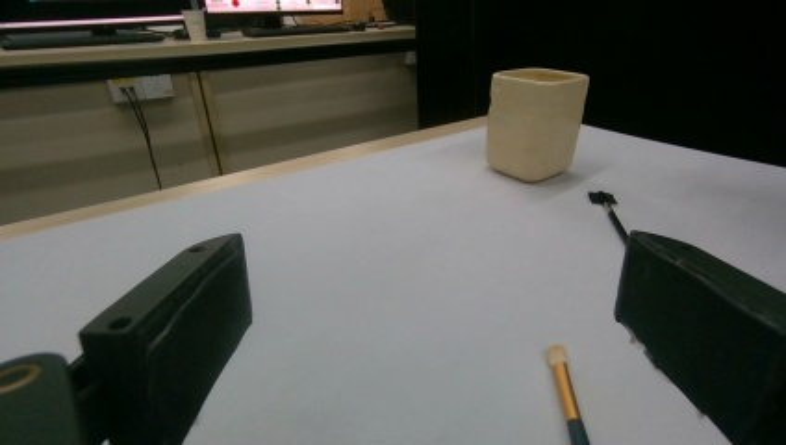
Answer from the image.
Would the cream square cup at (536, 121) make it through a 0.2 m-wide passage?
yes
